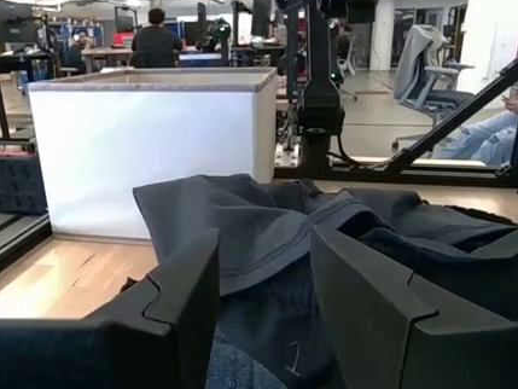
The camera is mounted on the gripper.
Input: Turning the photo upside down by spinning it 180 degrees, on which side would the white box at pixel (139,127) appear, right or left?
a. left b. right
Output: b
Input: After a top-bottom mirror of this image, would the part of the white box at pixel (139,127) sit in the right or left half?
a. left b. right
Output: a
